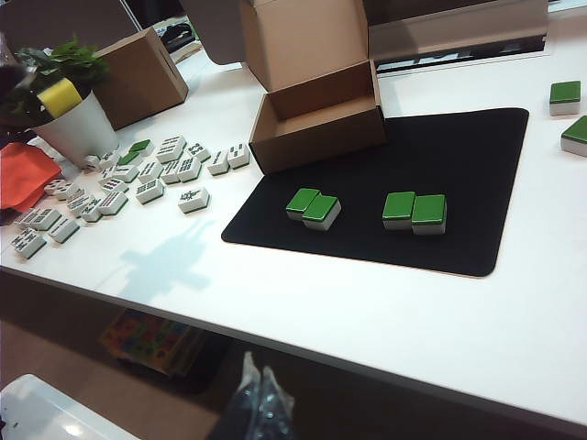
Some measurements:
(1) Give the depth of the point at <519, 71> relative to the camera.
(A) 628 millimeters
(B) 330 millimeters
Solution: A
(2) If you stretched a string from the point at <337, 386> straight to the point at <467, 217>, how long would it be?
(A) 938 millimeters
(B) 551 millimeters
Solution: A
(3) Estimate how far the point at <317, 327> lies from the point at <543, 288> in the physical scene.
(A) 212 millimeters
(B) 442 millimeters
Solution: A
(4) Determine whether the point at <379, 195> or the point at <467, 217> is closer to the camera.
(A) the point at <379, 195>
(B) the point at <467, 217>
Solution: B
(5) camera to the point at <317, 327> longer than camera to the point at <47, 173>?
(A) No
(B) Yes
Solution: A
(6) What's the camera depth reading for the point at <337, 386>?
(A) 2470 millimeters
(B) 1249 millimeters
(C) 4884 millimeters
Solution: B
